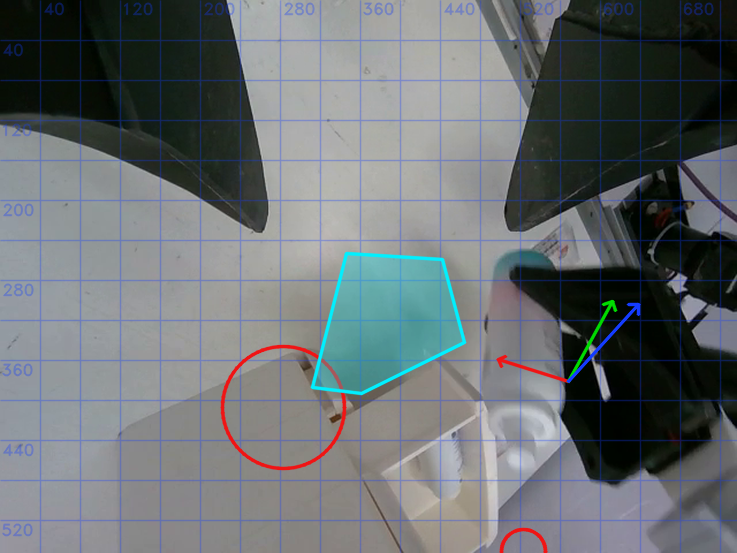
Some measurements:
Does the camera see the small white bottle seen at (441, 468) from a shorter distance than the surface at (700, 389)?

No.

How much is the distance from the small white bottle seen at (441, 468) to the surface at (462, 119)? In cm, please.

32.9

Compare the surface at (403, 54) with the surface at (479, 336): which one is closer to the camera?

surface at (403, 54)

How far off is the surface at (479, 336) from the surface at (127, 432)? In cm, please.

39.9

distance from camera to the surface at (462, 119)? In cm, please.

40.9

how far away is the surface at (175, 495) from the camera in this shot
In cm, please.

32.2

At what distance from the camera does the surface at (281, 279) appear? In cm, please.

40.2

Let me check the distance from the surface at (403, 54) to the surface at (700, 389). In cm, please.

30.0

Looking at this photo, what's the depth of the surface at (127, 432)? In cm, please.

39.4

